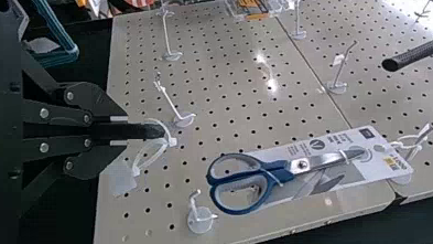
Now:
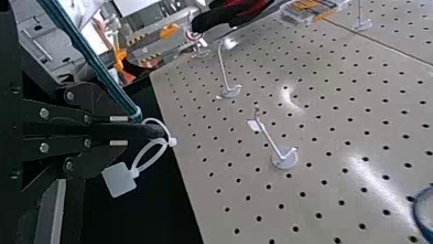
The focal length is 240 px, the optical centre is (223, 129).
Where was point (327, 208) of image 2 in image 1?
[193, 159]
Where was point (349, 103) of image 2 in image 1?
[250, 93]
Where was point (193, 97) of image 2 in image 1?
[140, 51]
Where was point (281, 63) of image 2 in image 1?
[222, 45]
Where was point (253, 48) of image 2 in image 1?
[209, 24]
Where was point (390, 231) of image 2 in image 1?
hidden
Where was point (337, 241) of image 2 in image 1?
[189, 181]
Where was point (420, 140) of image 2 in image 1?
[277, 133]
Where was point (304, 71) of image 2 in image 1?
[235, 57]
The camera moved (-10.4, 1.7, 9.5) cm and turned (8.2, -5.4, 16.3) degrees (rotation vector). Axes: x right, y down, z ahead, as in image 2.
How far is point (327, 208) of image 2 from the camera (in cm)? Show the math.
In image 1: (193, 159)
Lens distortion: small
Without the rotation = (193, 159) rotated by (-8.2, 5.4, -16.3) degrees = (230, 198)
Disparity in x = 230 − 327 = -97 px
Pixels from centre = 230 − 223 = 7 px
Depth = (focal length × move right − pixels from centre × move ahead) ÷ disparity = (240 × (-10.4) − 7 × 9.5) ÷ (-97) = (-2496 − 66.5) ÷ (-97) = -2562.5 ÷ (-97) = 26.4 cm
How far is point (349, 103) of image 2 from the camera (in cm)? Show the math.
In image 1: (250, 93)
Lens distortion: small
Without the rotation = (250, 93) rotated by (-8.2, 5.4, -16.3) degrees = (266, 118)
Disparity in x = 266 − 349 = -83 px
Pixels from centre = 266 − 223 = 43 px
Depth = (focal length × move right − pixels from centre × move ahead) ÷ disparity = (240 × (-10.4) − 43 × 9.5) ÷ (-83) = (-2496 − 408.5) ÷ (-83) = -2904.5 ÷ (-83) = 35.0 cm
